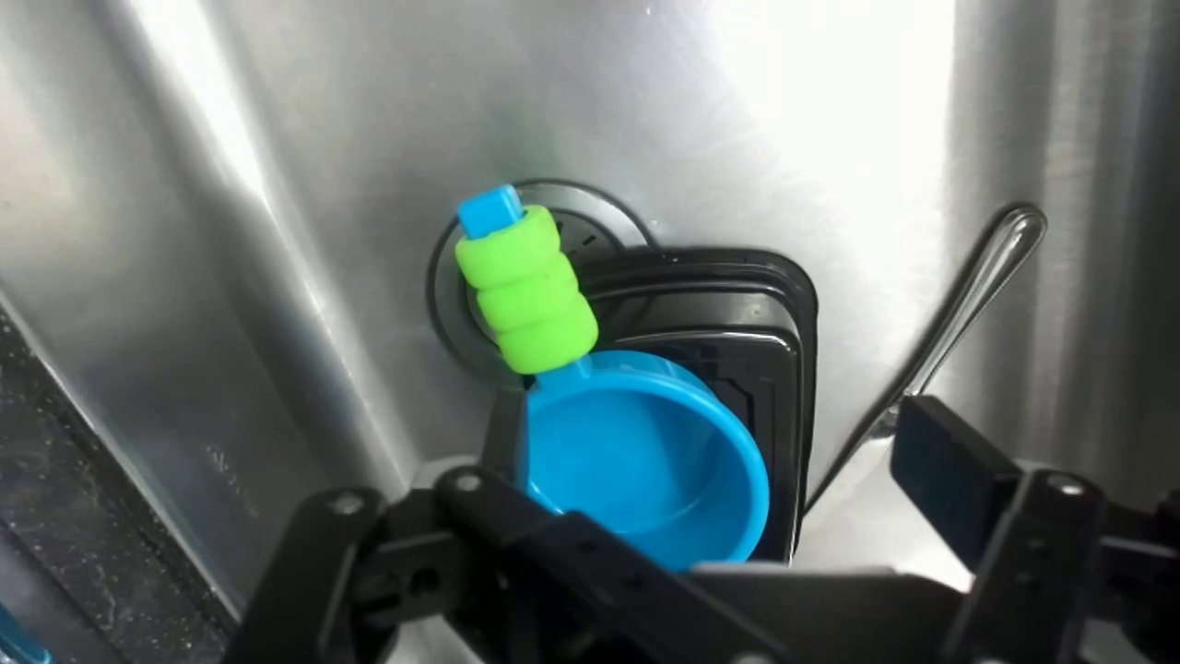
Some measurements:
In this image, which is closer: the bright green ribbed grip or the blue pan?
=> The bright green ribbed grip
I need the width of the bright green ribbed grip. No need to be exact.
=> About 3 centimeters
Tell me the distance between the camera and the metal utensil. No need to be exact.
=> About 33 centimeters
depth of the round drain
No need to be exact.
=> About 32 centimeters
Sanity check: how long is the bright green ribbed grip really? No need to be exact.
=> About 5 centimeters
